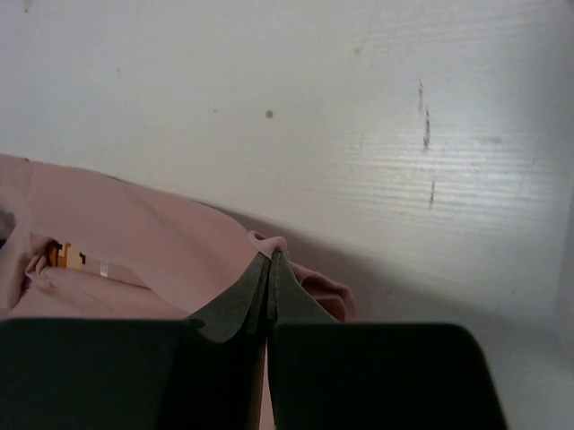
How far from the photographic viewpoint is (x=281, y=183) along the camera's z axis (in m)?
0.25

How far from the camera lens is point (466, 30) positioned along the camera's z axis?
183mm

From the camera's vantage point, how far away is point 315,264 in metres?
0.23

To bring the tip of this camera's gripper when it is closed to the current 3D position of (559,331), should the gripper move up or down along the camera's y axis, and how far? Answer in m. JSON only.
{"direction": "down", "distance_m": 0.035}

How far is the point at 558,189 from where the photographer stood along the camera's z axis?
16.1cm

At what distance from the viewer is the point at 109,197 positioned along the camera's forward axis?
354 millimetres

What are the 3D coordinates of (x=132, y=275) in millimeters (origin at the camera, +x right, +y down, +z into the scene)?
(-146, 52, 330)

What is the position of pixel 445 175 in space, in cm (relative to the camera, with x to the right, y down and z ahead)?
(8.5, -2.4, 18.8)

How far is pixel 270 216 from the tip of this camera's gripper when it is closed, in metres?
0.10

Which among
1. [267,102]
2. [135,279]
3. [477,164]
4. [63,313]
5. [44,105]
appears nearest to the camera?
[477,164]

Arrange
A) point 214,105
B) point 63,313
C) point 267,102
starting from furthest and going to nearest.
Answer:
point 63,313 → point 214,105 → point 267,102

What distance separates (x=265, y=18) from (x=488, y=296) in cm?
23.5

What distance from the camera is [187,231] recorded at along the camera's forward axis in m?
0.29

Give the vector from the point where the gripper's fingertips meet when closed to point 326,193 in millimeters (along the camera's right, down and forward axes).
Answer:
(32, -34, 78)

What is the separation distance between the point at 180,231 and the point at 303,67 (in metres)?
0.16

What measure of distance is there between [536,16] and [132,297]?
1.153 ft

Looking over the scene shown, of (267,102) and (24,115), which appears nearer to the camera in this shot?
(267,102)

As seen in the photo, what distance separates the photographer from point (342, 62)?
0.22 m

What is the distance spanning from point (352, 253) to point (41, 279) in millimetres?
392

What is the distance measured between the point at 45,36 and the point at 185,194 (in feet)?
1.15

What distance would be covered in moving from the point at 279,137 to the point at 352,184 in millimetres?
66

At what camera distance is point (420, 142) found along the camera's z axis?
196 millimetres

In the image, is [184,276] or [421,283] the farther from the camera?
[184,276]

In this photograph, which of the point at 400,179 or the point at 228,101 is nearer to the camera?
the point at 400,179

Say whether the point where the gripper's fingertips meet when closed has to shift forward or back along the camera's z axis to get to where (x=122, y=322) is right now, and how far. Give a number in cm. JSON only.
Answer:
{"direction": "back", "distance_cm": 11.5}

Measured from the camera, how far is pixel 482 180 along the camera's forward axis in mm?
178

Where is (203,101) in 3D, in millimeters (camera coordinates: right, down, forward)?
(-70, -99, 291)
